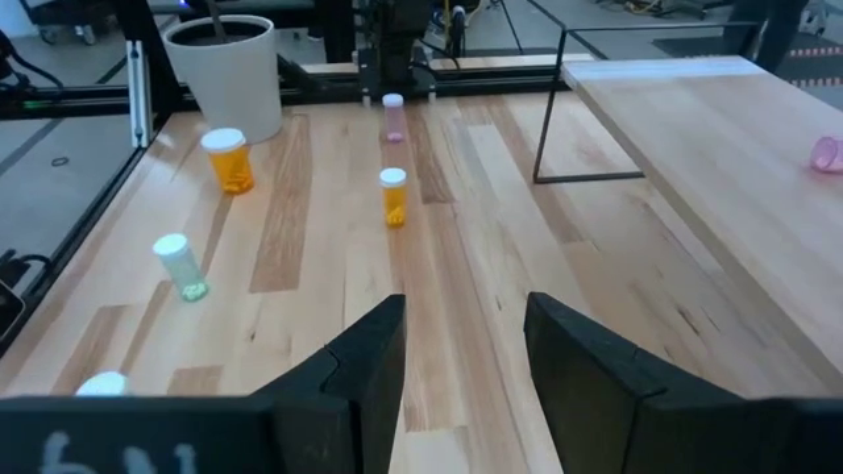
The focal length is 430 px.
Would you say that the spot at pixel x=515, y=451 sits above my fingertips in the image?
no
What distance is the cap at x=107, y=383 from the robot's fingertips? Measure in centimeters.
~26.3 cm
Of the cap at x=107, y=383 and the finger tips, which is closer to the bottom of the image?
the cap at x=107, y=383
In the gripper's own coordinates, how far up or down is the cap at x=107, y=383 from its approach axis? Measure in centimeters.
down 11.7 cm
